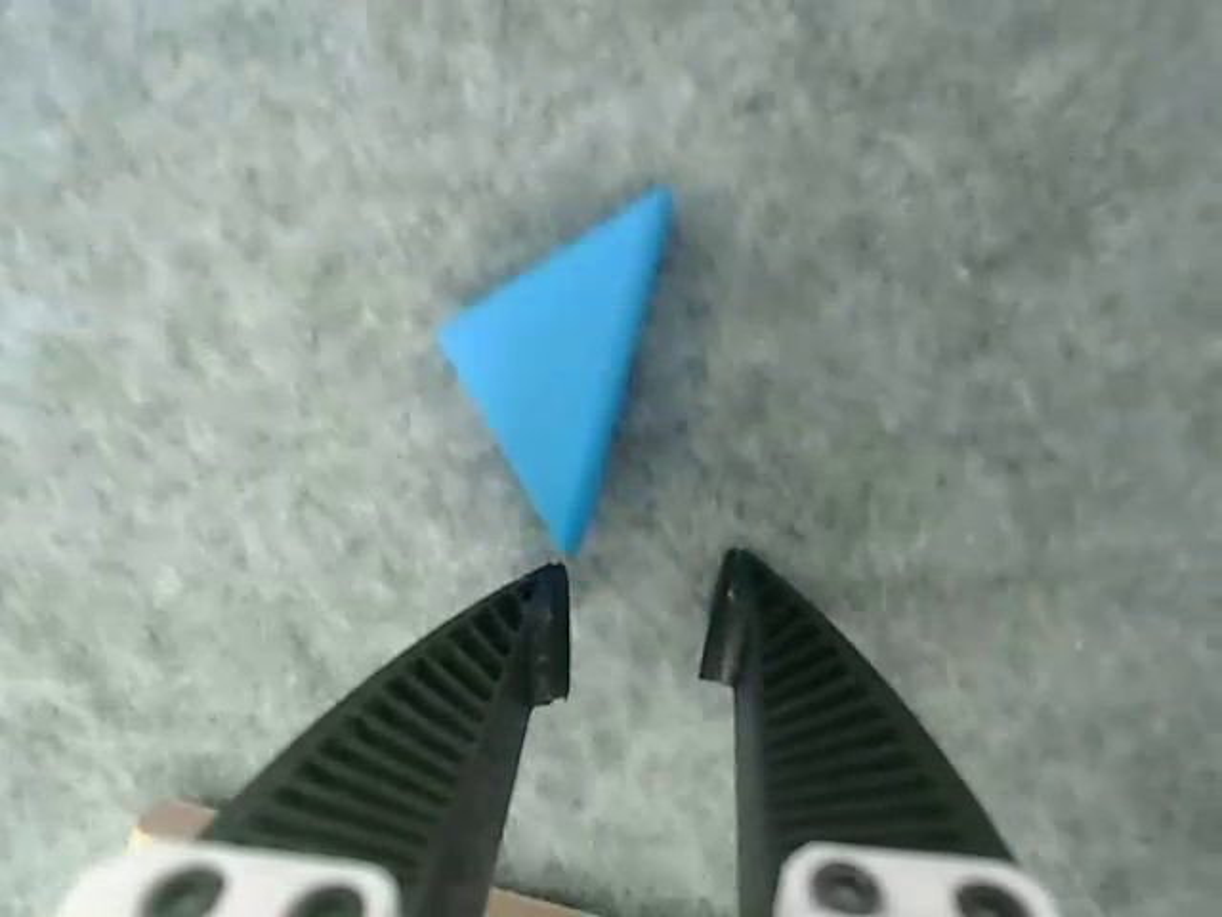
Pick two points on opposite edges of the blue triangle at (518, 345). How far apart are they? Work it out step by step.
True span ≈ 2.5 cm
Opposite edges: (443, 325), (631, 375)
Span in the image = sqrt((631 - 443)^2 + (375 - 325)^2) = 195 px
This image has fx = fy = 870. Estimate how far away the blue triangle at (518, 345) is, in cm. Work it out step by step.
Depth = focal length * true span / span in the image = 870 * 2.5 / 195 = 11.2 cm
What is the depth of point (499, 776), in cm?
10.0
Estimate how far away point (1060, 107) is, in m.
0.099
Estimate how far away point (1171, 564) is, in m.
0.108
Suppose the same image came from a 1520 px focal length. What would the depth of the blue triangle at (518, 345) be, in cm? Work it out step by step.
Depth = focal length * true span / span in the image = 1520 * 2.5 / 195 = 19.5 cm
